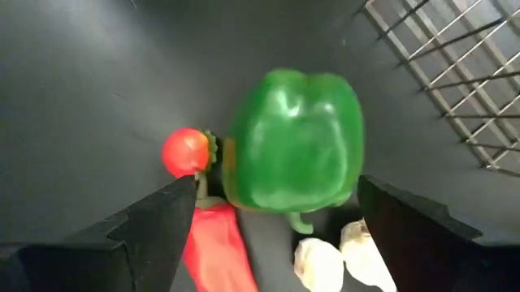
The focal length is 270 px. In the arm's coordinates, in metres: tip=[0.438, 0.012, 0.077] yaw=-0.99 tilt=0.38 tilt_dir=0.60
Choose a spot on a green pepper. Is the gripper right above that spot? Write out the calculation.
Green pepper: pixel (293, 157)
Spot straight below the gripper: (282, 185)
Error right in the picture: about 0.005 m
Error up in the picture: about 0.013 m
Picture right, in the arm's axes = (cos(yaw), sin(yaw)) = (cos(-0.99), sin(-0.99)) = (0.549, -0.836)
Picture up, in the arm's axes = (-sin(yaw), cos(yaw)) = (0.836, 0.549)
Move = error right * picture right + error up * picture up = 0.005 * (0.549, -0.836) + 0.013 * (0.836, 0.549) = (0.014, 0.003) m
Target = tip + move = (0.438, 0.012) + (0.014, 0.003) = (0.452, 0.015) m
Distance to move = sqrt(0.014^2 + 0.003^2) = 0.014 m
Lined up (within 0.02 m)? 0.014 < 0.02, so yes
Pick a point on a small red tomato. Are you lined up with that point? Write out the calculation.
Small red tomato: pixel (187, 144)
Spot straight below the gripper: (282, 185)
Error right in the picture: about -0.055 m
Error up in the picture: about 0.020 m
Picture right, in the arm's axes = (cos(yaw), sin(yaw)) = (cos(-0.99), sin(-0.99)) = (0.549, -0.836)
Picture up, in the arm's axes = (-sin(yaw), cos(yaw)) = (0.836, 0.549)
Move = error right * picture right + error up * picture up = -0.055 * (0.549, -0.836) + 0.020 * (0.836, 0.549) = (-0.013, 0.057) m
Target = tip + move = (0.438, 0.012) + (-0.013, 0.057) = (0.425, 0.069) m
Distance to move = sqrt((-0.013)^2 + 0.057^2) = 0.058 m
Lined up (within 0.02 m)? 0.058 >= 0.02, so no
